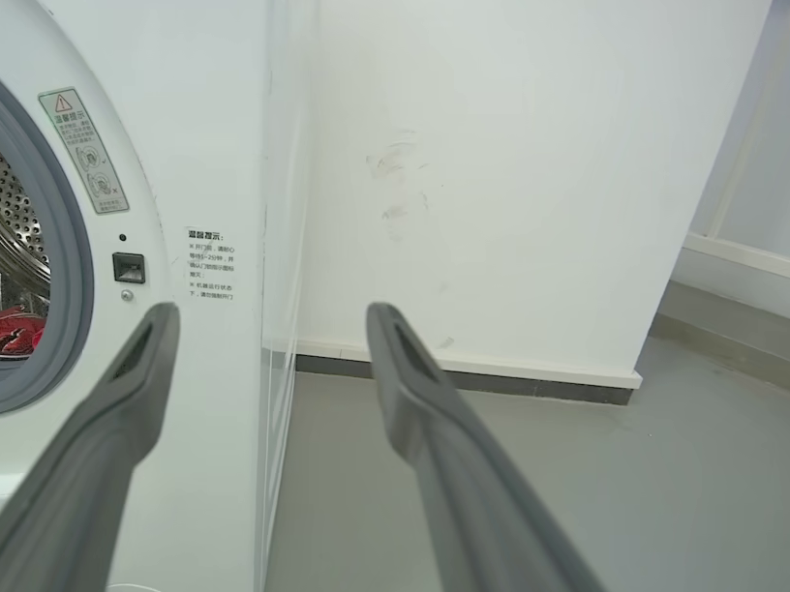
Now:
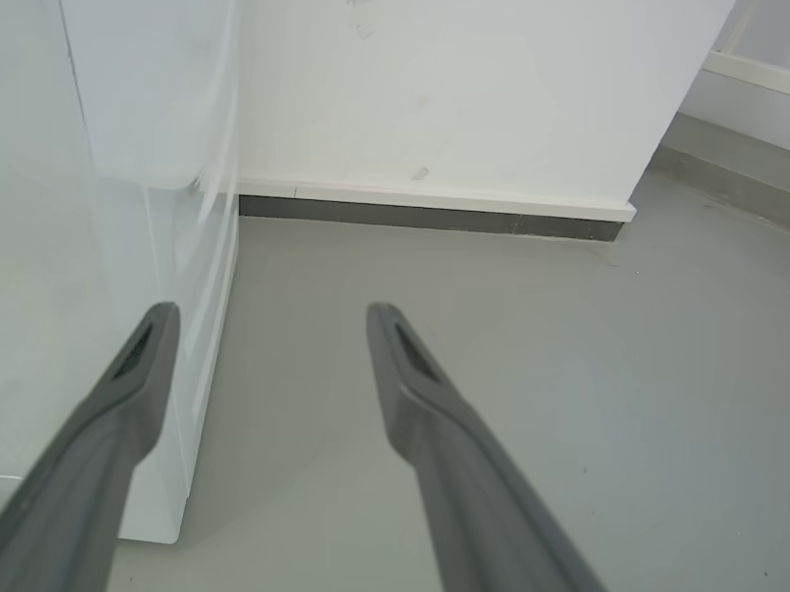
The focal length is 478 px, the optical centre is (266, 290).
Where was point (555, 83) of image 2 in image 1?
[553, 277]
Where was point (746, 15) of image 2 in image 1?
[726, 207]
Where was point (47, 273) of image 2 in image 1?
[218, 437]
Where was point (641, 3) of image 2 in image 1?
[614, 220]
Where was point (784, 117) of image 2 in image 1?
[778, 290]
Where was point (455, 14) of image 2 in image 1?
[467, 228]
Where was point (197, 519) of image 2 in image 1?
out of view
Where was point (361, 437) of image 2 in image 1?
[404, 578]
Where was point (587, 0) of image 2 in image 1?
[570, 219]
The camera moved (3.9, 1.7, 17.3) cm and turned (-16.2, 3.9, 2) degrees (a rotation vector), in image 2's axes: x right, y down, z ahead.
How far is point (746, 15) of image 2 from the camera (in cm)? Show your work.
Match in image 1: (726, 207)
Lens distortion: too large to triangulate
Estimated depth ≈ 101.7 cm
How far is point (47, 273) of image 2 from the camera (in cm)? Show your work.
Match in image 1: (218, 437)
Lens distortion: small
With the camera's turn undone = (218, 437) rotated by (16.2, -3.9, -2) degrees = (190, 300)
Shift in x = 190 − 47 = 143 px
Pixels from centre = 190 − 266 = -76 px
Depth = (focal length × move right − pixels from centre × move ahead) / shift = (478 × 3.9 − (-76) × 17.3) / 143 = (1864.2 − (-1314.8)) / 143 = 3179 / 143 = 22.2 cm
